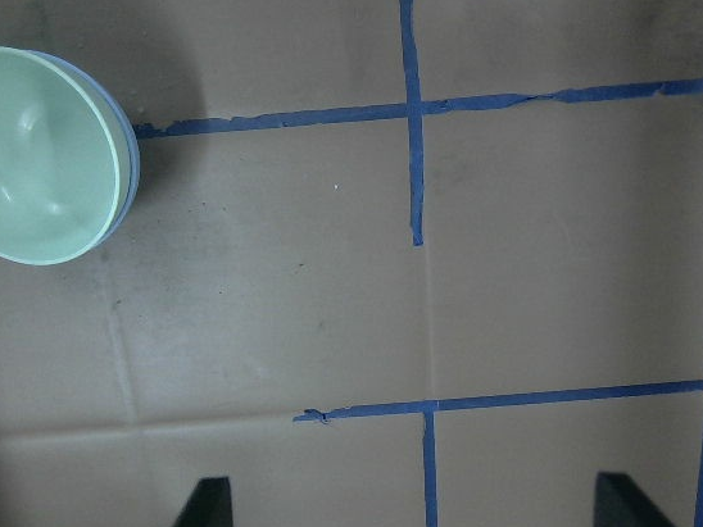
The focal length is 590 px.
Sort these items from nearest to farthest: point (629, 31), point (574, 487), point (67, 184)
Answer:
point (629, 31), point (67, 184), point (574, 487)

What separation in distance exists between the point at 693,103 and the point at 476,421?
0.296 metres

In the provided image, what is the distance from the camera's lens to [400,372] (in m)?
0.483

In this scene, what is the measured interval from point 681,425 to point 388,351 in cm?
25.8

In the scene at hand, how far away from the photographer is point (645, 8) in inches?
16.06

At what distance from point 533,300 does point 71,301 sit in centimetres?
36.4

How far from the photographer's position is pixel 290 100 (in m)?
0.430

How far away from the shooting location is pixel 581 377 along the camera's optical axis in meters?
0.480

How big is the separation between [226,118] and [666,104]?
0.319 metres

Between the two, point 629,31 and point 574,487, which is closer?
point 629,31

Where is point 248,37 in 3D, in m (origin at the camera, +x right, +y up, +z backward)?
(-0.072, 0.158, -0.420)

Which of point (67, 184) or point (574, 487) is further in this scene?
point (574, 487)

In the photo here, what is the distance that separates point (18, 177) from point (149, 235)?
0.098m

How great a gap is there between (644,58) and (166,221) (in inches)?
14.54

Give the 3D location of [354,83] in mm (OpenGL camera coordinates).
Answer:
(2, 128, -426)

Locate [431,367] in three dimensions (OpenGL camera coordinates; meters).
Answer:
(0.065, -0.085, -0.481)

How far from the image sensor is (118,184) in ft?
1.232

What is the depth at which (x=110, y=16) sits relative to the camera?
41.9 cm

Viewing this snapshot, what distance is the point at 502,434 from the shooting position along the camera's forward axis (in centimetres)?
49.5

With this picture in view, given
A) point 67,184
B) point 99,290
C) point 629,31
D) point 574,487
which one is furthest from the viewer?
point 574,487

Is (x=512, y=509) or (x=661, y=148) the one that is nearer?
(x=661, y=148)

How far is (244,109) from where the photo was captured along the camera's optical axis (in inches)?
17.01

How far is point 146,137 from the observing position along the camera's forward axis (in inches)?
17.32
